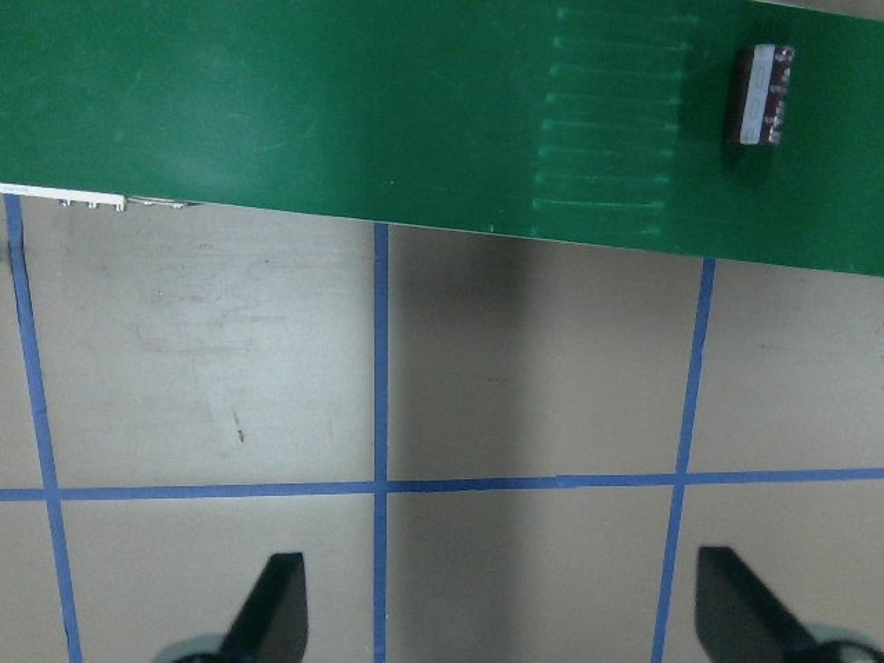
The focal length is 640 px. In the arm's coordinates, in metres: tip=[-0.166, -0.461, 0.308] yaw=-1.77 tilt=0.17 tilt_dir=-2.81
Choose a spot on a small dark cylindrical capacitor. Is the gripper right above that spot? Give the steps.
Small dark cylindrical capacitor: pixel (763, 72)
Where the gripper would land: (426, 306)
Offset right in the image ~ 0.190 m
Offset up in the image ~ 0.150 m
Image right, in the arm's axes = (cos(yaw), sin(yaw)) = (cos(-1.77), sin(-1.77)) = (-0.198, -0.980)
Image up, in the arm's axes = (-sin(yaw), cos(yaw)) = (0.980, -0.198)
Move = offset right * image right + offset up * image up = 0.190 * (-0.198, -0.980) + 0.150 * (0.980, -0.198) = (0.109, -0.216) m
Target = tip + move = (-0.166, -0.461) + (0.109, -0.216) = (-0.057, -0.677) m
Distance to move = sqrt(0.109**2 + (-0.216)**2) = 0.242 m
Lined up (within 0.02 m)? 0.242 >= 0.02, so no
